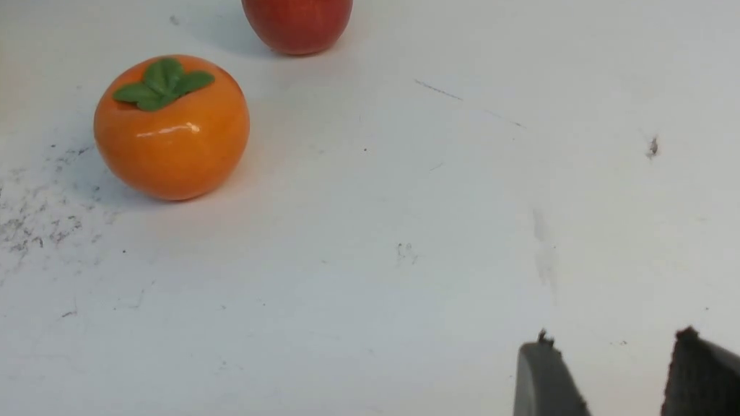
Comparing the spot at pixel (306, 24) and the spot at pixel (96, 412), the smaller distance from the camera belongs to the spot at pixel (96, 412).
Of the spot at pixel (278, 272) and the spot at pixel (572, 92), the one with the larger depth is the spot at pixel (572, 92).
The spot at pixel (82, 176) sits 39.9 cm from the camera.
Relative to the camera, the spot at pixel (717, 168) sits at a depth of 37.0 cm.
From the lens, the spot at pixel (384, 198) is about 36.5 cm away.
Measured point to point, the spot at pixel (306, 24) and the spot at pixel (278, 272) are 21.6 cm apart.
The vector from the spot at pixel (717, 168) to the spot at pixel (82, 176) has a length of 36.9 cm.
